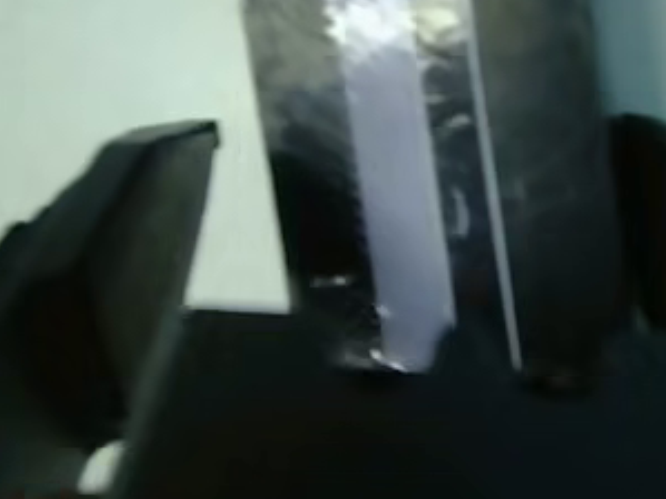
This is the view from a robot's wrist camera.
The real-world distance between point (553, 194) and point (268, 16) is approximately 0.044 m.
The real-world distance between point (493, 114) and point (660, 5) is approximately 0.034 m.
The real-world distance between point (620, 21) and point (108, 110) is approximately 0.092 m.
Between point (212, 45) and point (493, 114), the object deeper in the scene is point (212, 45).
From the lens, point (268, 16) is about 0.087 m away.
